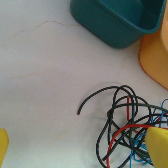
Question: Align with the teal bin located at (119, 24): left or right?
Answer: right

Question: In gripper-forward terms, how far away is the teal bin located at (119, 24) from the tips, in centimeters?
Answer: 15.9

